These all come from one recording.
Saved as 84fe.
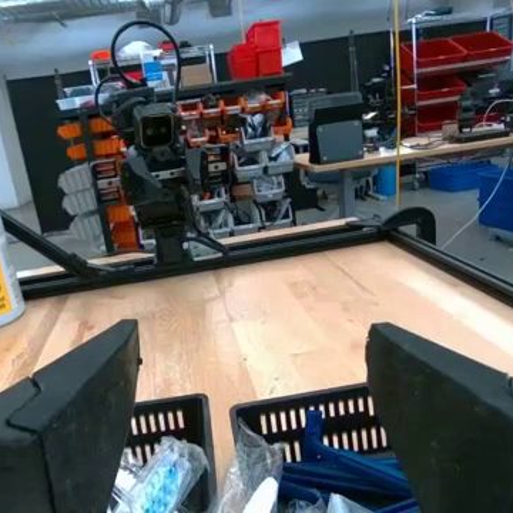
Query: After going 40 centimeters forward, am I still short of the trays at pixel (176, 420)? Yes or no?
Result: no
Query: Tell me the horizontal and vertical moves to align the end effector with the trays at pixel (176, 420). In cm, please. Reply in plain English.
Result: Shift it 3.1 centimeters left and 16.1 centimeters down.
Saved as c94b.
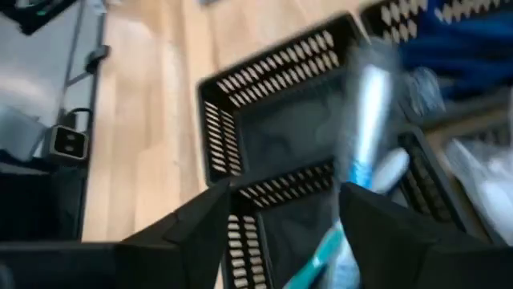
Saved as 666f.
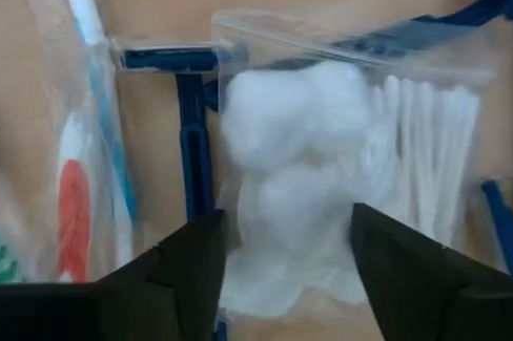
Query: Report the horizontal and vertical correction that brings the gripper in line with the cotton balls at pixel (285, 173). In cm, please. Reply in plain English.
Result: Needs 0.1 centimeters left and 1.5 centimeters up to point at the cotton balls at pixel (285, 173).
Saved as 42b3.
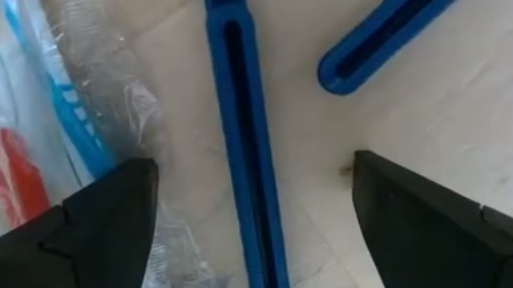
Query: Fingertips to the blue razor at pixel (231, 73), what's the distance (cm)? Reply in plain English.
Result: roughly 3.6 centimeters
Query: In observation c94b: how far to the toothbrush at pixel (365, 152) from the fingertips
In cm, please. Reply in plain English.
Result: Estimated at 8.0 centimeters.
